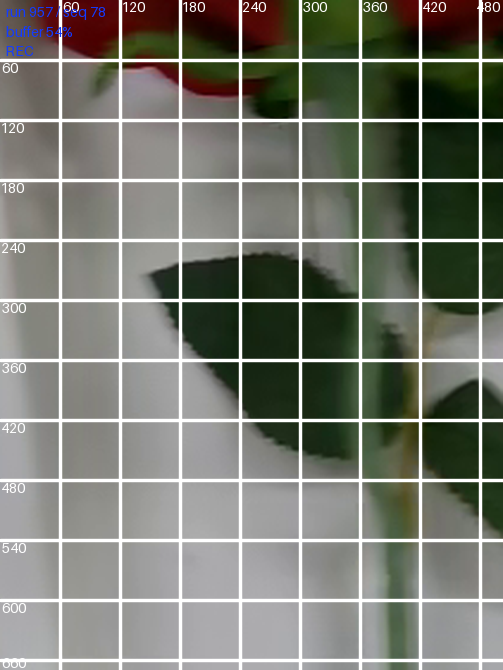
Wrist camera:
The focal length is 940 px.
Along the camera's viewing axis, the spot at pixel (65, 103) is 7.8 in out.
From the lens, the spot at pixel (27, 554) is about 6.6 in away.
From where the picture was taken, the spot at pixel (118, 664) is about 7.4 in away.
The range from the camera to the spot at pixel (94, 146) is 7.8 in.
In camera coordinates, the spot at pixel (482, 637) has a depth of 7.3 in.
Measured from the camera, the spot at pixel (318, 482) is 7.5 in away.
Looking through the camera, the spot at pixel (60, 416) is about 7.5 in away.
